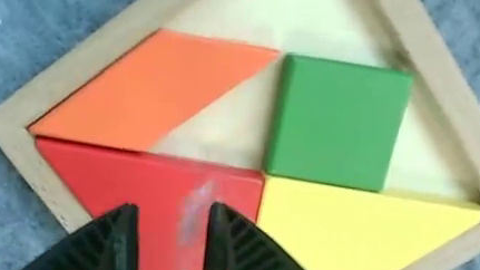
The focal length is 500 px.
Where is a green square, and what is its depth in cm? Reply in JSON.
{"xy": [340, 111], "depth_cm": 14.2}
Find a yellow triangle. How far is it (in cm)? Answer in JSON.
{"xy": [352, 237], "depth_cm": 15.1}
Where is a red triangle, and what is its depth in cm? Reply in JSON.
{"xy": [174, 191], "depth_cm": 14.8}
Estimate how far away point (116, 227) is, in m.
0.11
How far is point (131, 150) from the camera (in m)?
0.15
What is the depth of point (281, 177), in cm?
14.7
